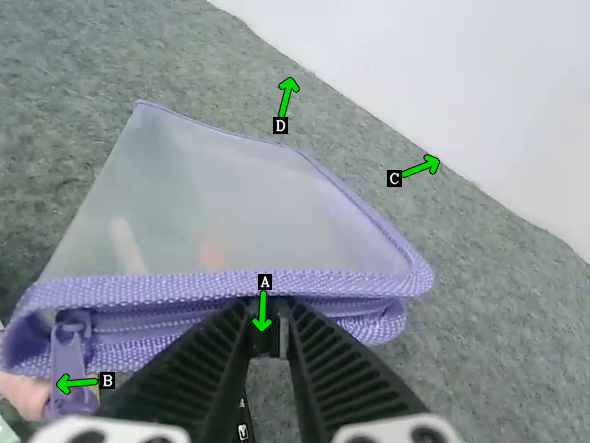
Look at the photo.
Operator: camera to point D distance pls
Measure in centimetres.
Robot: 43.9 centimetres
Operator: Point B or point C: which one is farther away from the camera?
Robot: Point C
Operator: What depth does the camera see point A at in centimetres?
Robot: 11.9 centimetres
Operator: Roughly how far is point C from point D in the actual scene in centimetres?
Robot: 17.7 centimetres
